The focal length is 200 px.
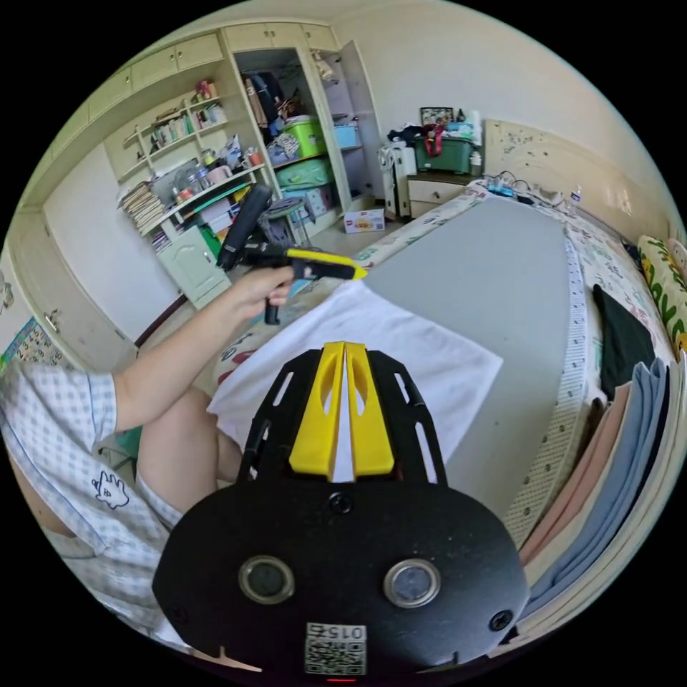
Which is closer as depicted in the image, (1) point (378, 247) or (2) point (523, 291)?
(2) point (523, 291)

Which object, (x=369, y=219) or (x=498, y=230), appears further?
(x=369, y=219)

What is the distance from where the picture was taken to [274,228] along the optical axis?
225.6 cm

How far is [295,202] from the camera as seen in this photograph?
184.6 centimetres

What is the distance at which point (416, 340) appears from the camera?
479 mm

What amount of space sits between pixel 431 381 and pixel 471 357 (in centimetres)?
11.9

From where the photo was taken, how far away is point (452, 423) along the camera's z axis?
0.34m

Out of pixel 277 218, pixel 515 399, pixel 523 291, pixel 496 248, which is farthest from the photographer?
pixel 277 218

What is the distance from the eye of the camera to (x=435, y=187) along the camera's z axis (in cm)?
176.5

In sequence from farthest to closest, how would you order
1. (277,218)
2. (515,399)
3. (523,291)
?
(277,218) > (523,291) > (515,399)

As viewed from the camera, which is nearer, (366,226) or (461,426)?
(461,426)

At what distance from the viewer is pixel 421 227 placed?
36.46 inches

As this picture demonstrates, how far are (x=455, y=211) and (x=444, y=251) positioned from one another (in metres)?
0.69

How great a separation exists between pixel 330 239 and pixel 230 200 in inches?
66.21

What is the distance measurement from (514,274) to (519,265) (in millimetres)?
86

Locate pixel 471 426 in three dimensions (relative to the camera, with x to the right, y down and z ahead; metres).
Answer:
(0.245, 0.150, 0.329)

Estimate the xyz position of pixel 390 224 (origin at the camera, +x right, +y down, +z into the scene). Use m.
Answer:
(0.656, -1.825, 2.584)

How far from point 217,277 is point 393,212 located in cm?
273.6

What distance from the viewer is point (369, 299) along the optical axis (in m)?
0.59

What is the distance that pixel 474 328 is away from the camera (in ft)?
1.50

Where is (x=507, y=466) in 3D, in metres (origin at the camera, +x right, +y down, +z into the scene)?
(0.299, 0.215, 0.263)

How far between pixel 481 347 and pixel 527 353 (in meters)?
0.12

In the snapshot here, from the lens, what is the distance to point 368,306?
57.4 cm
